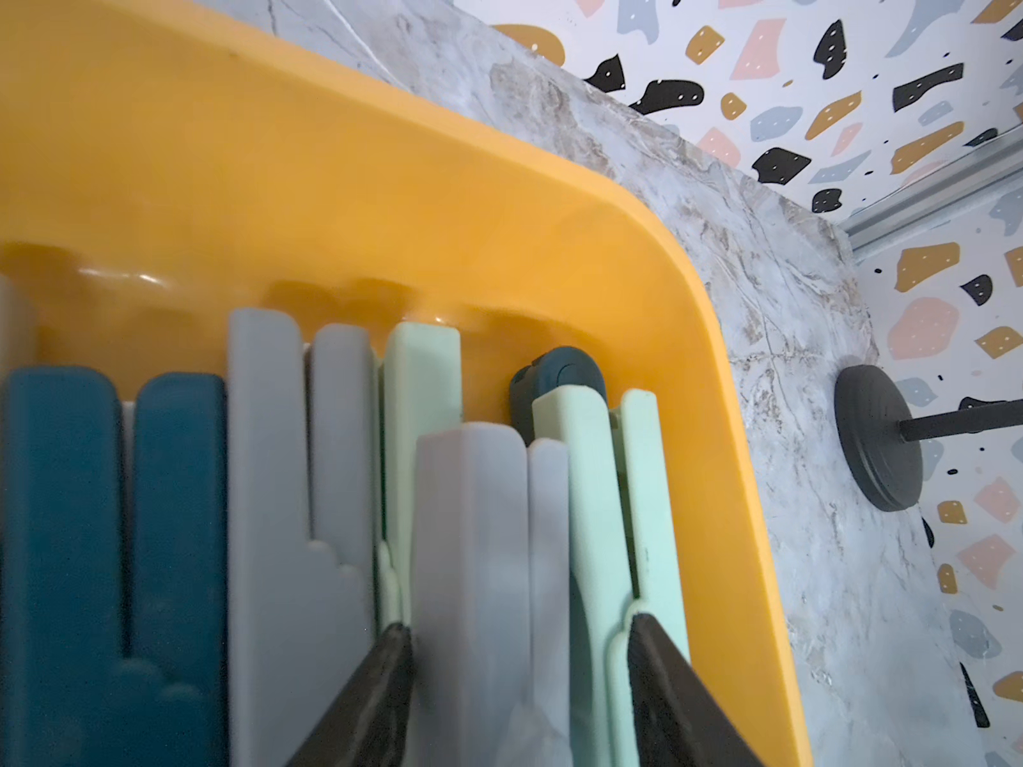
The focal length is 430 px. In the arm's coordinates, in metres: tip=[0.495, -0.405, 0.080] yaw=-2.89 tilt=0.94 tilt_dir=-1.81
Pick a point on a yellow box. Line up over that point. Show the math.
Yellow box: pixel (147, 161)
Going straight down, the gripper lands at: (422, 615)
Offset right in the picture ≈ -0.084 m
Offset up in the picture ≈ 0.091 m
Picture right, in the arm's axes = (cos(yaw), sin(yaw)) = (cos(-2.89), sin(-2.89)) = (-0.969, -0.249)
Picture up, in the arm's axes = (-sin(yaw), cos(yaw)) = (0.249, -0.969)
Move = offset right × picture right + offset up × picture up = -0.084 × (-0.969, -0.249) + 0.091 × (0.249, -0.969) = (0.104, -0.067) m
Target = tip + move = (0.495, -0.405) + (0.104, -0.067) = (0.599, -0.472) m
Distance to move = √(0.104² + (-0.067)²) = 0.124 m
Lined up to begin with (within 0.02 m)? 0.124 ≥ 0.02, so no
